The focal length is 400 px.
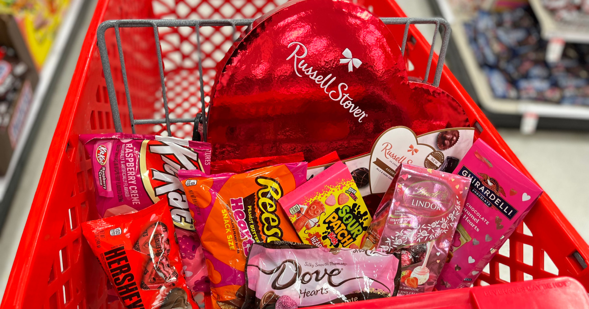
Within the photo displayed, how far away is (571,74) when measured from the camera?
223 centimetres

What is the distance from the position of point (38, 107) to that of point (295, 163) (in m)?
1.67

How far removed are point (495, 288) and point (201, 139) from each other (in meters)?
0.61

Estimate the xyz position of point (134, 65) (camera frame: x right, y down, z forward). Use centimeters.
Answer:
(-49, -27, 123)

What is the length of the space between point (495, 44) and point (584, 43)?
52 cm

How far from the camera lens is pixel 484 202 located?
2.42 ft

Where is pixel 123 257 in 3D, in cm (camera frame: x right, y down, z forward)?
(-29, 18, 68)

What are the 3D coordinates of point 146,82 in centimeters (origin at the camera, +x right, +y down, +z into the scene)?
(-51, -25, 137)

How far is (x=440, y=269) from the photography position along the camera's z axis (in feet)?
2.51

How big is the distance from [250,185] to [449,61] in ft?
6.86

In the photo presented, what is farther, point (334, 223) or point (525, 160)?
point (525, 160)

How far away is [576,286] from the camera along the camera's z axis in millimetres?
538

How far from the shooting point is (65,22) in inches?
89.9

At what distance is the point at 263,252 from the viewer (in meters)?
0.69

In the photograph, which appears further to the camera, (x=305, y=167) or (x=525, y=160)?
(x=525, y=160)

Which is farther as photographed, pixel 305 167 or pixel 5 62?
pixel 5 62

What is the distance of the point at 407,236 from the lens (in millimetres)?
729

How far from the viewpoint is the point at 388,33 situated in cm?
74

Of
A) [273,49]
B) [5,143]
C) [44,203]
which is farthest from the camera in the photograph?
[5,143]

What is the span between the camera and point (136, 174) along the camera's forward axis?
73cm

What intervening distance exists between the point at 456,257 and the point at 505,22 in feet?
7.04

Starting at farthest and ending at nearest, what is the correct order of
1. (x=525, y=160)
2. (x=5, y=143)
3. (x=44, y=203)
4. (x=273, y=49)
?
(x=525, y=160) > (x=5, y=143) > (x=273, y=49) > (x=44, y=203)

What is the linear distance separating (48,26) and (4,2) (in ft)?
0.99
